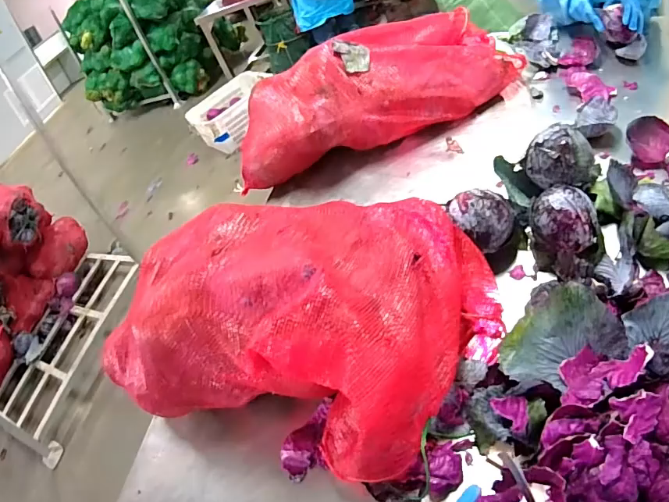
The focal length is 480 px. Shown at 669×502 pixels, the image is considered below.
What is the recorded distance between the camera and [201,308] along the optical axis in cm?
68.3

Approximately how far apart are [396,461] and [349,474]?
0.07 m

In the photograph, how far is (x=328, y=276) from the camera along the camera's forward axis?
0.62m

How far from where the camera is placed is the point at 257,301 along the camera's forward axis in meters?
0.66

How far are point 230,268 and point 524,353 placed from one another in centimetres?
43.3

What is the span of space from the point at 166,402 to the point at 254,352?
0.807 ft

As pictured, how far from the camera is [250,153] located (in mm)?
1146

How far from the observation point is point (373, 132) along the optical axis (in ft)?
3.62

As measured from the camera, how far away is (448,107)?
3.608 ft

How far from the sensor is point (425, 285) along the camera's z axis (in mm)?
643

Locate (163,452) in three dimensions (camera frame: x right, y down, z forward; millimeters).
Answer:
(-303, 363, 762)

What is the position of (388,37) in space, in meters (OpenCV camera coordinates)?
(0.132, -0.530, 1.110)

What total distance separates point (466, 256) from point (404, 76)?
52.9cm

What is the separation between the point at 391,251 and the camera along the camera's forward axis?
0.68 metres

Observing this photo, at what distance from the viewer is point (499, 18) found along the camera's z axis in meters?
2.33

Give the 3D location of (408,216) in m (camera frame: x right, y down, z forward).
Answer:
(0.113, -0.053, 0.730)
